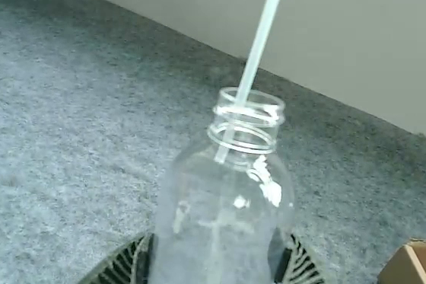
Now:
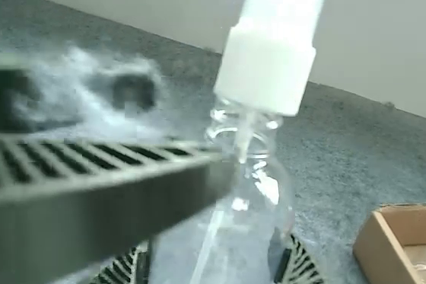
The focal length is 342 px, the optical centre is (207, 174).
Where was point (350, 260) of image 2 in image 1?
out of view
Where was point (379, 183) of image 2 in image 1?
[407, 216]
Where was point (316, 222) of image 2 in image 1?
[341, 247]
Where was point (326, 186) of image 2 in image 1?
[354, 212]
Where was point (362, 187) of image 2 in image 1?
[389, 217]
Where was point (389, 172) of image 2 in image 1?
[417, 205]
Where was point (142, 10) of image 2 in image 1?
[183, 13]
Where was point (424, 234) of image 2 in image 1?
out of view
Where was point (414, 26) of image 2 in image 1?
out of view
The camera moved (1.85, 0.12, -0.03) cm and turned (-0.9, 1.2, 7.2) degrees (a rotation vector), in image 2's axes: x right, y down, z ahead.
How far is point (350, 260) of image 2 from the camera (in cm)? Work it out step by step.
In image 1: out of view, so can't triangulate
Estimated depth ~ 24.2 cm
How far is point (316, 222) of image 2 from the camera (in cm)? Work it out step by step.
In image 1: (341, 247)
Lens distortion: small
Corrected for the turn = (341, 247) rotated by (0.9, -1.2, -7.2) degrees = (340, 224)
Disparity in x = 340 - 316 = 24 px
Pixels from centre = 340 - 207 = 133 px
Depth = (focal length * move right - pixels from centre * move ahead) / disparity = (342 * 1.85 - 133 * (-0.03)) / 24 = (632.7 - (-3.99)) / 24 = 636.69 / 24 = 26.5 cm
